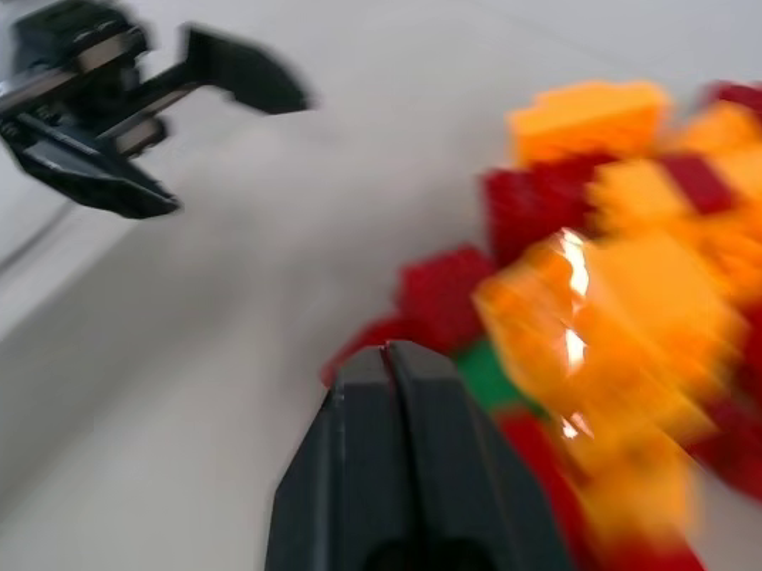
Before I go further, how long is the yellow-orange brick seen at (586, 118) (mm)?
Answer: 59 mm
